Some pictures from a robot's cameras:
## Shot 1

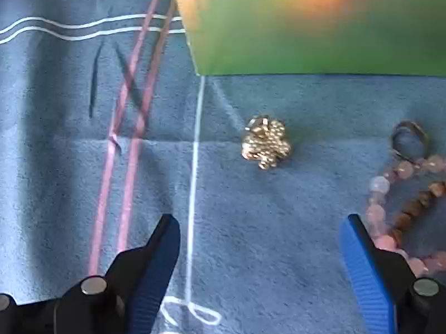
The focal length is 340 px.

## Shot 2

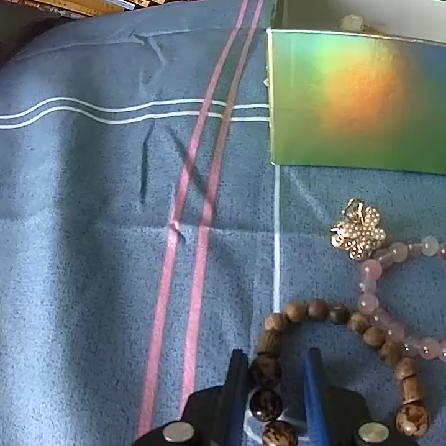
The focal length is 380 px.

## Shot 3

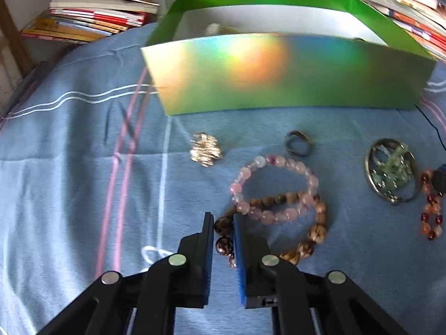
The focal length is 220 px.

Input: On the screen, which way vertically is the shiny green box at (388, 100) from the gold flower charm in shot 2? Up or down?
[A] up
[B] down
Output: [A]
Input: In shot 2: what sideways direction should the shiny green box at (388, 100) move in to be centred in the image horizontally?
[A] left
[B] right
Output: [A]
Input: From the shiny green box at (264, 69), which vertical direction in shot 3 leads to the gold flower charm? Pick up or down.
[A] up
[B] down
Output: [B]
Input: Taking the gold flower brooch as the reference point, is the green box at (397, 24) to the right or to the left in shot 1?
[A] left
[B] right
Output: [B]
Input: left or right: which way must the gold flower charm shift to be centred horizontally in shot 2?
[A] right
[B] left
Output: [B]
